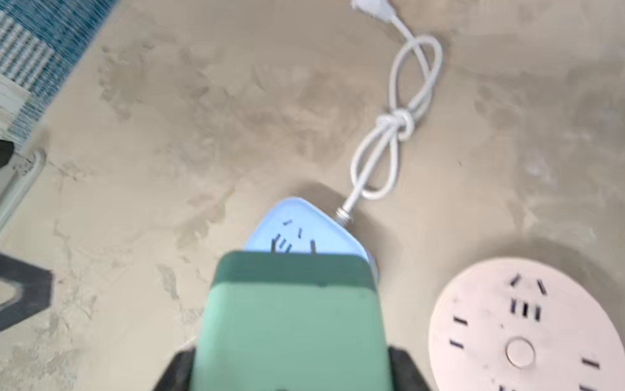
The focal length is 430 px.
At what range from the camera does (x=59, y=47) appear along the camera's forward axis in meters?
0.61

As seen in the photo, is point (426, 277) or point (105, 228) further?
point (105, 228)

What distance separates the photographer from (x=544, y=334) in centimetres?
26.2

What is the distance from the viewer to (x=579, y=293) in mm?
261

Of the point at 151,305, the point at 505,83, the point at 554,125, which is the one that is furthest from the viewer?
the point at 151,305

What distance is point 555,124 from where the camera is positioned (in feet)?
1.04

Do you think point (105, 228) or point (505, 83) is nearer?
point (505, 83)

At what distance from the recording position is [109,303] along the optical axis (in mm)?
416

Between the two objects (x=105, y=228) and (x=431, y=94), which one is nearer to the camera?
(x=431, y=94)

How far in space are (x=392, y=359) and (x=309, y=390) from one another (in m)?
0.02

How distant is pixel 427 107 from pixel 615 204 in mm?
140

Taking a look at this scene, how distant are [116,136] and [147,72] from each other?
8.3 centimetres

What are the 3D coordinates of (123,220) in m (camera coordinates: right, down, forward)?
(-0.199, 0.023, 0.441)

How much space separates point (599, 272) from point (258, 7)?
1.274 ft

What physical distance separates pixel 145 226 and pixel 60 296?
0.11 metres

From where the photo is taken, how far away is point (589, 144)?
0.31 metres

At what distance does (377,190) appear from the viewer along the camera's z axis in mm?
352

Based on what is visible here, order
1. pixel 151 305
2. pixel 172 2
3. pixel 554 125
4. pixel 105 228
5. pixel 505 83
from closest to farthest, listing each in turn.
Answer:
pixel 554 125 < pixel 505 83 < pixel 151 305 < pixel 105 228 < pixel 172 2

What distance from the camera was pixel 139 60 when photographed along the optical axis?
514 millimetres

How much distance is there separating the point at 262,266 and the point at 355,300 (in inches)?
0.90

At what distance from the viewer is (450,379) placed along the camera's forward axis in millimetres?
272

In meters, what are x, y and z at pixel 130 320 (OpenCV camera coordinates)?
(-0.169, 0.105, 0.401)

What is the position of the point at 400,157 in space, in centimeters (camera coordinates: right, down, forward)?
(7.1, -3.1, 35.4)
